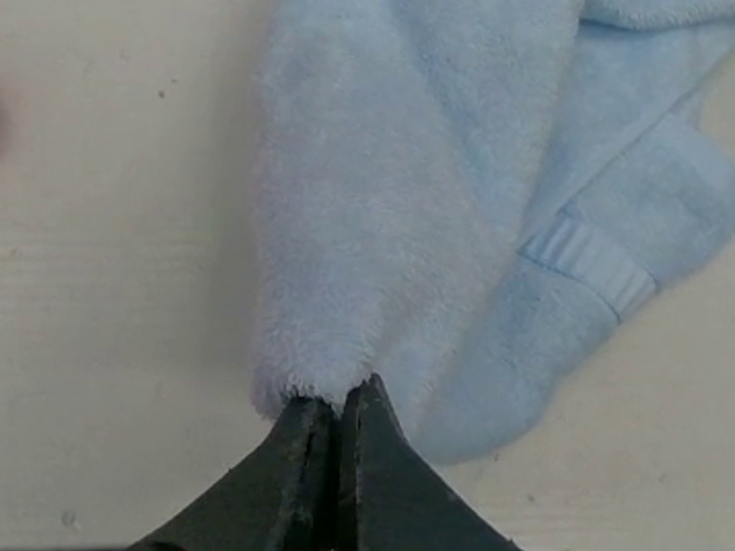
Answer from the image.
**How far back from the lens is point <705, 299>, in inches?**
around 12.6 in

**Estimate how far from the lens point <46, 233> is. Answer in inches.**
around 10.4 in

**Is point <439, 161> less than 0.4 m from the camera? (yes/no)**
yes

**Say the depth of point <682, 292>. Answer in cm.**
around 31.7 cm

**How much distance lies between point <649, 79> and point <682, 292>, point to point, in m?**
around 0.086 m

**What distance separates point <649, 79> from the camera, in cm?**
around 30.2 cm

